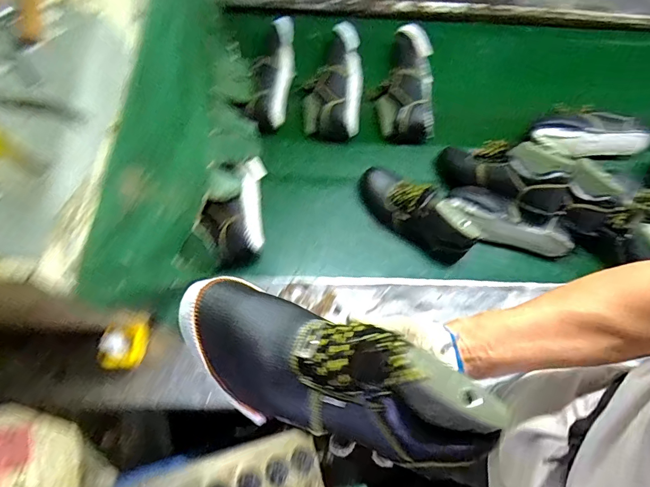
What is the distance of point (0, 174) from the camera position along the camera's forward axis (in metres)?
0.450

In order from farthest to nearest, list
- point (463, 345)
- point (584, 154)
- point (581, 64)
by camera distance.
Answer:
point (581, 64)
point (584, 154)
point (463, 345)

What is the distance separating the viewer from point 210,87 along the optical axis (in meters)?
0.861

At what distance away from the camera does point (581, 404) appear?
16.98 inches

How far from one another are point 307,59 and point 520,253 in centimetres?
76.6

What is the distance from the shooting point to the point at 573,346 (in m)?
0.411

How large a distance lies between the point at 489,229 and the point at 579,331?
0.460 m

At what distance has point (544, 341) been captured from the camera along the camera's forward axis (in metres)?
0.421

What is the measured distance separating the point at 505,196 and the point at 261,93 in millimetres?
581

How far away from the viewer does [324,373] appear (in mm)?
354

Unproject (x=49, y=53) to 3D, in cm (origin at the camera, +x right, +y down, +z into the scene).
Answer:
(-35.4, -24.5, 51.6)

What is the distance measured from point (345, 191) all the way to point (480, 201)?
290mm

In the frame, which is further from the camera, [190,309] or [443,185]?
[443,185]

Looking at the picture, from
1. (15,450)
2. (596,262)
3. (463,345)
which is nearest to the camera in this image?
(463,345)

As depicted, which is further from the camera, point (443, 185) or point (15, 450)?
point (443, 185)

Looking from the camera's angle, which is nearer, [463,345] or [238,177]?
[463,345]

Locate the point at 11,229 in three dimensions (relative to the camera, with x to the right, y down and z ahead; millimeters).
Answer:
(-349, -15, 448)

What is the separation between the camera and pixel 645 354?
1.351 ft

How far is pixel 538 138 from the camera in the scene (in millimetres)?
942

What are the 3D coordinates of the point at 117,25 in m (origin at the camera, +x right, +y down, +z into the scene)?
(-0.300, -0.316, 0.580)

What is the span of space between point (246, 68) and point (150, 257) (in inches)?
20.57

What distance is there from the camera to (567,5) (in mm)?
1088

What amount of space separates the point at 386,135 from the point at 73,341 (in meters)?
0.776
